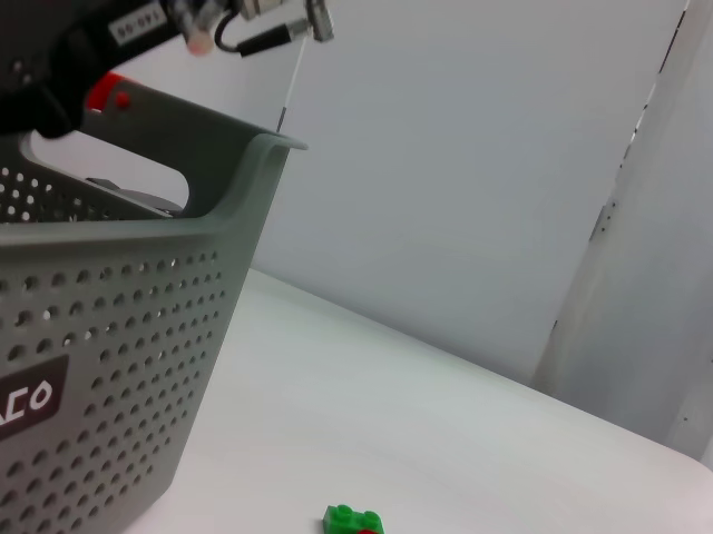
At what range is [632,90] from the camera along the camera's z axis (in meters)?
0.748

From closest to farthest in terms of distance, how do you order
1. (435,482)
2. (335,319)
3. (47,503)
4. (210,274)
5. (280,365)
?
(47,503) < (210,274) < (435,482) < (280,365) < (335,319)

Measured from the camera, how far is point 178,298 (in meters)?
0.262

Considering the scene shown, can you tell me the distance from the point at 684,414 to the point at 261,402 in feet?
1.794

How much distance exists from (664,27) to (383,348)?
456 mm

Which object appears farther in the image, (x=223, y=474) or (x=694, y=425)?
(x=694, y=425)

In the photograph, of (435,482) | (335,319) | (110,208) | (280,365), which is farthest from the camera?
(335,319)

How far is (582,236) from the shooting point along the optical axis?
0.784m

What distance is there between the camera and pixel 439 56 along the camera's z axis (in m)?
0.786

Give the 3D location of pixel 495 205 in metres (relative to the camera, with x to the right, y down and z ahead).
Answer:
(0.172, -0.078, 0.799)

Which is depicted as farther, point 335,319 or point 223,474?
point 335,319

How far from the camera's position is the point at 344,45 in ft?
2.652

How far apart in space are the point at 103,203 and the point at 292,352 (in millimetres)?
277

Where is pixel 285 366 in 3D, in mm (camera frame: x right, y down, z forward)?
(-54, 81, 581)

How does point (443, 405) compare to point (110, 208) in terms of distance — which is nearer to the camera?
point (110, 208)

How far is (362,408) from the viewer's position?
0.548 meters

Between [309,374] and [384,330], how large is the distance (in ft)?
0.747

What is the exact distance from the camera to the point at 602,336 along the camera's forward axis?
0.800 metres

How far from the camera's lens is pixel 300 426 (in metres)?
0.482

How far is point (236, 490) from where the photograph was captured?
380 mm

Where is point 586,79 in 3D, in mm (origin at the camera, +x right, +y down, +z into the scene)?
(262, -213, 756)

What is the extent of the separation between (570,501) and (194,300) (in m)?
0.367

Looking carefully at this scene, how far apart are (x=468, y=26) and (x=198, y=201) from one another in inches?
20.56
